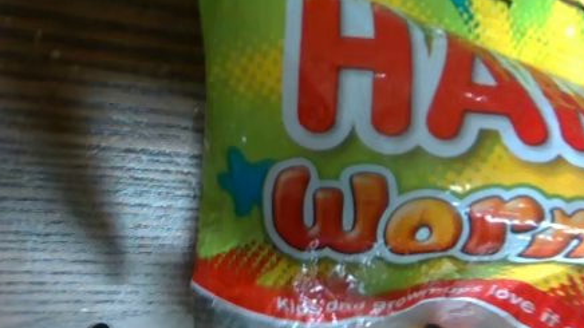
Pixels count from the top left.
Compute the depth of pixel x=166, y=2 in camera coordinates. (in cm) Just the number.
7.6
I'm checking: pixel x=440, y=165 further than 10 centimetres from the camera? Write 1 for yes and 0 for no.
0
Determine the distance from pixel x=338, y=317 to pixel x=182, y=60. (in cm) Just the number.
5.7
